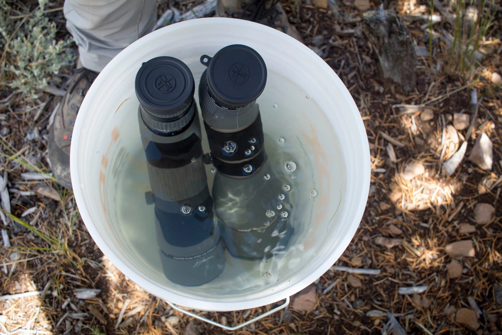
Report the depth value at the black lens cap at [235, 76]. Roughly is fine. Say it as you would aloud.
four hundred fifty-five millimetres
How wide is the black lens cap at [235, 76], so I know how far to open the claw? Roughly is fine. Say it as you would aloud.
fifty-nine millimetres
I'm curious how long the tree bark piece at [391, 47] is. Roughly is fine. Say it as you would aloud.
one hundred twenty-eight millimetres
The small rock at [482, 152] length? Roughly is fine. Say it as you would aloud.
fifty-four millimetres
